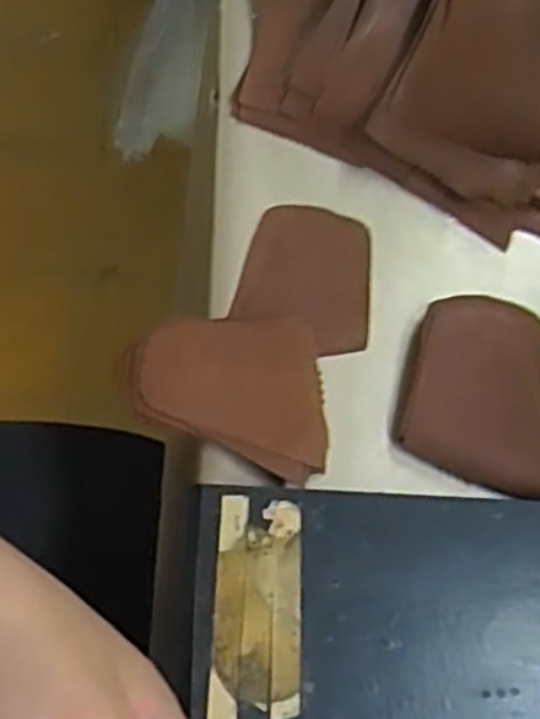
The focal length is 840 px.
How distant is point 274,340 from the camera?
0.365 meters

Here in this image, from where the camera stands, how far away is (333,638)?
0.308 m

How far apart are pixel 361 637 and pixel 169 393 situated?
0.397 feet

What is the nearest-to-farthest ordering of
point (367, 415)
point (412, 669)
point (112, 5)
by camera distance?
point (412, 669) < point (367, 415) < point (112, 5)

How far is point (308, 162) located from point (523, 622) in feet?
0.732

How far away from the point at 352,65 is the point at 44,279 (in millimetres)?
874

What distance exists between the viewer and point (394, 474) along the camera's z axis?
35.7 cm

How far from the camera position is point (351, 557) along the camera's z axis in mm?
319

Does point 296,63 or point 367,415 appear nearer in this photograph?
point 367,415

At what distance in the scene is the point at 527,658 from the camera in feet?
1.026

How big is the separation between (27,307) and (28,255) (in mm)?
78

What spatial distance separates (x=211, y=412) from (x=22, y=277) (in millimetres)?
920

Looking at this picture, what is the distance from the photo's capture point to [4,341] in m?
1.176

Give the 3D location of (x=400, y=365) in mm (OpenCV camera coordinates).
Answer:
(56, 2, 373)

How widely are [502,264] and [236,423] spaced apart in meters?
0.150

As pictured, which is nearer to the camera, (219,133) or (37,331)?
(219,133)

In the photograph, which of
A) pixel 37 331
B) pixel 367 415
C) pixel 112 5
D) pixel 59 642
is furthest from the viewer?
pixel 112 5

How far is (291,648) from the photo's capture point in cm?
30.6

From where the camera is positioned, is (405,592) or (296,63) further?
(296,63)

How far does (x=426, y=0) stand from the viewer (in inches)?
15.53

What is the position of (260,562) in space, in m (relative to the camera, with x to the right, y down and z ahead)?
(-0.004, 0.076, 0.315)

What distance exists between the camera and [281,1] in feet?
1.391

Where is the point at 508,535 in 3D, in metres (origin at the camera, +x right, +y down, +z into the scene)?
(0.090, 0.067, 0.328)
